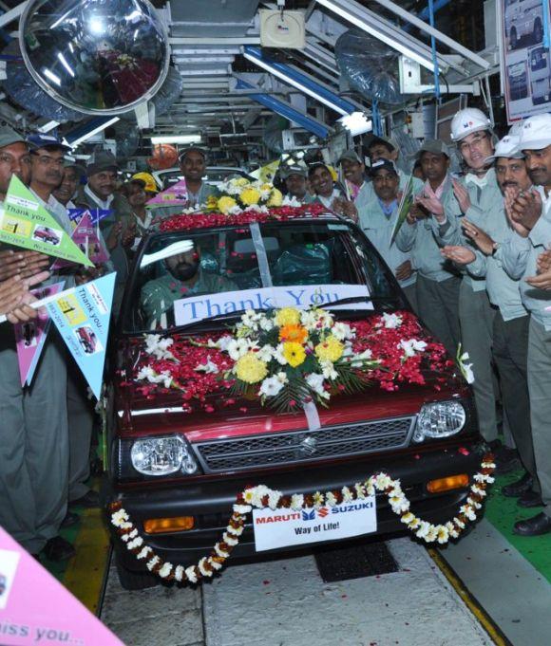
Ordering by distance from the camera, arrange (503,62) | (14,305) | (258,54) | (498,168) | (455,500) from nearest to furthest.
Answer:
1. (14,305)
2. (455,500)
3. (498,168)
4. (503,62)
5. (258,54)

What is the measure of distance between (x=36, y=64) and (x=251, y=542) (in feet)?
13.7

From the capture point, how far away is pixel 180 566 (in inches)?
121

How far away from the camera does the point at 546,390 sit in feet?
12.0

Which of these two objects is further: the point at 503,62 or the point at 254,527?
the point at 503,62

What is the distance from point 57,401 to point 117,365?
0.43 metres

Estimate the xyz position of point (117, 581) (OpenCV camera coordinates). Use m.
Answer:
(-0.84, 1.38, 3.65)

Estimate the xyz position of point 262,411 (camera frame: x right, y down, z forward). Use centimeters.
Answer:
(-6, 40, 309)

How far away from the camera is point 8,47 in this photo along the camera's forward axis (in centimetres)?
793

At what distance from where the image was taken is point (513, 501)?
4273mm

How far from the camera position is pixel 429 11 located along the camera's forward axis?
723 cm

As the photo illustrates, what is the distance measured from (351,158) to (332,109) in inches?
184

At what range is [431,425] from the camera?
3.22m

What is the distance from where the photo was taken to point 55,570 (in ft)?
12.6

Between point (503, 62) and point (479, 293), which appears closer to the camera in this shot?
point (479, 293)

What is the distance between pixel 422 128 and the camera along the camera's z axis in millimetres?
7980

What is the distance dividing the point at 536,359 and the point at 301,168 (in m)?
6.35

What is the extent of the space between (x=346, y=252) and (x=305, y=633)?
7.79ft

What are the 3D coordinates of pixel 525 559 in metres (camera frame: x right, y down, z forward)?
(1.30, 1.23, 3.54)

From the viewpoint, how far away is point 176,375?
3404 millimetres

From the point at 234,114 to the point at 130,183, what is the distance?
7.70 metres

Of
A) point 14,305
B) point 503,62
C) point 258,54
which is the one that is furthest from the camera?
point 258,54

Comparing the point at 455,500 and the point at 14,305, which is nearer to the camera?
the point at 14,305
